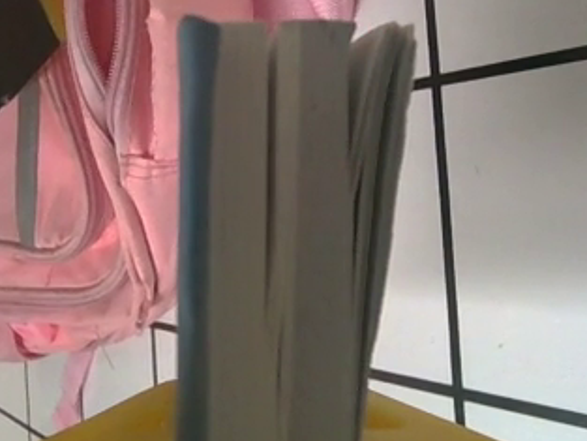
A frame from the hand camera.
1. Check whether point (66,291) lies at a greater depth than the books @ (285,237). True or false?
True
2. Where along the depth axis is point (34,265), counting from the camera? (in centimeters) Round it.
37 centimeters
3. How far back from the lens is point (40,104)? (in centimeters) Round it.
32 centimeters
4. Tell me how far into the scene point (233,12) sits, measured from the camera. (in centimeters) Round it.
27 centimeters
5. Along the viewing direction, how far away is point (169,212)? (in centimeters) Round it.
30 centimeters
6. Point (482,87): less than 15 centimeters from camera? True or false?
False
